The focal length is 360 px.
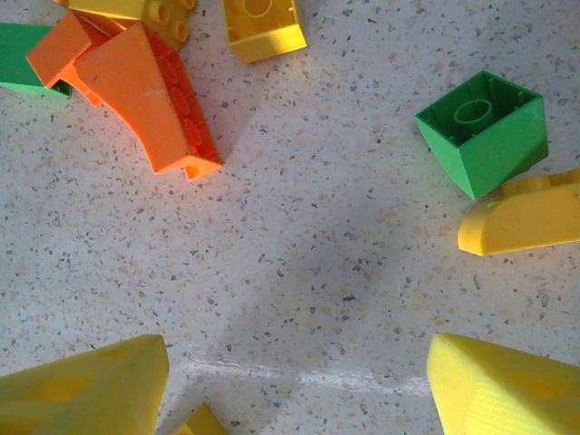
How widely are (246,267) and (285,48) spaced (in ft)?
0.339

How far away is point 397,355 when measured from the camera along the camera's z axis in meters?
0.158

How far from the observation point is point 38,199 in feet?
0.659

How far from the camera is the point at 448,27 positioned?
0.498ft

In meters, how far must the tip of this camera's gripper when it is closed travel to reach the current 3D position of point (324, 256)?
0.075

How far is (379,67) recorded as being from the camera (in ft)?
0.519

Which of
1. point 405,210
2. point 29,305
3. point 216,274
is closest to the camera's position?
point 405,210

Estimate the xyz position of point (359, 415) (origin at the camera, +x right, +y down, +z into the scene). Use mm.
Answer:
(31, 89, 162)

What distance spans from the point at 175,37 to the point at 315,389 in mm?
180

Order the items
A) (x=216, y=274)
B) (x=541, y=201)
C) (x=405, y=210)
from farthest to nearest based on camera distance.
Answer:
(x=216, y=274), (x=405, y=210), (x=541, y=201)

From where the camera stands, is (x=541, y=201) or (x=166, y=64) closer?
(x=541, y=201)

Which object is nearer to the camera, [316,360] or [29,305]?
[316,360]

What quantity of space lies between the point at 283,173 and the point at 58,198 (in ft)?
0.429

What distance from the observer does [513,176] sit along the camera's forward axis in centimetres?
13.5

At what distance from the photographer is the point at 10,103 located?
0.671 feet

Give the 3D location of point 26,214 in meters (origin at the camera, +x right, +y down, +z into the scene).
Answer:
(-0.153, -0.004, 0.203)

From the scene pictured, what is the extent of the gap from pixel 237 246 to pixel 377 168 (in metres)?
0.076

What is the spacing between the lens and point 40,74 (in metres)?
0.161

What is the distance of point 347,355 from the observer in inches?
6.40

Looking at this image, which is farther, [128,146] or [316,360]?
[128,146]

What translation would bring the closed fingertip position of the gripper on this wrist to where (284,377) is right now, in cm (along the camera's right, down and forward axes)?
(-0.5, 4.0, 7.6)

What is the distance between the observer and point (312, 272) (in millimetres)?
166

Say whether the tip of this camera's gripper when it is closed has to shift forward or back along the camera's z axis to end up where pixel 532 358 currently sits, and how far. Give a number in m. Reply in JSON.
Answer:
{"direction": "back", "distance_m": 0.020}

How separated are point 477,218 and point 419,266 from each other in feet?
0.113

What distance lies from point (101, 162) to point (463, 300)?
0.193 metres

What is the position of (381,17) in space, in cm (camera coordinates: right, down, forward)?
(4.0, -9.1, 15.8)

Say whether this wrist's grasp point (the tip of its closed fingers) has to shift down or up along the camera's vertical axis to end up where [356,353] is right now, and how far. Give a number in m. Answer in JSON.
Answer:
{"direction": "down", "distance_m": 0.026}
